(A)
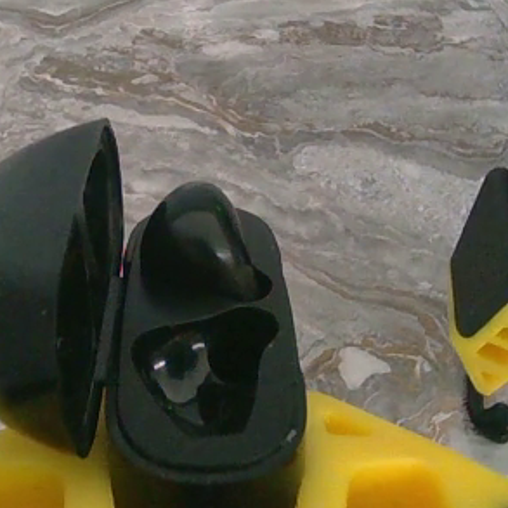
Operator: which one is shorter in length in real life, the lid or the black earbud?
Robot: the black earbud
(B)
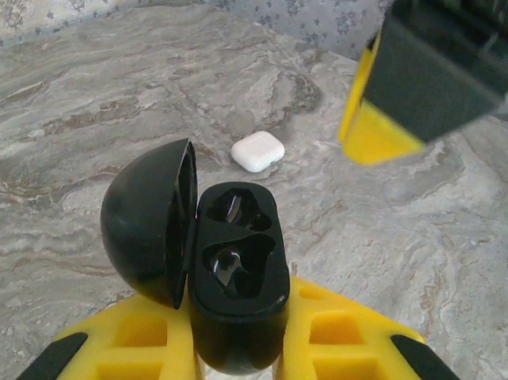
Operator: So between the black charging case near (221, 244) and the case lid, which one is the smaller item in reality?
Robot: the case lid
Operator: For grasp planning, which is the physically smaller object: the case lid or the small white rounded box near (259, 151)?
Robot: the case lid
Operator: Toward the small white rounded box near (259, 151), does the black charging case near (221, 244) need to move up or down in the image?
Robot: up
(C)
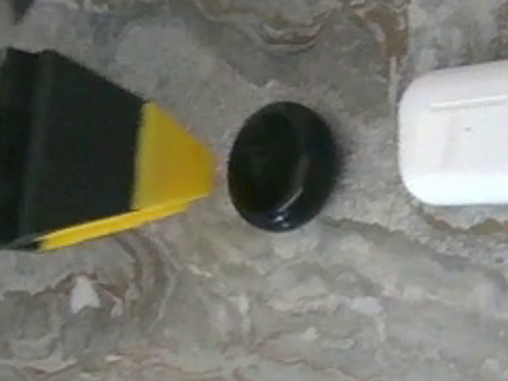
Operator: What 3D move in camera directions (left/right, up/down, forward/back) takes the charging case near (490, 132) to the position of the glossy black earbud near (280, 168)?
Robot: left by 6.5 centimetres, down by 0.8 centimetres, forward by 5.0 centimetres
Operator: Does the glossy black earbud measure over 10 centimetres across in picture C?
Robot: no
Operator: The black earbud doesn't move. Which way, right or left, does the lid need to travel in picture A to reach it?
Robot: right
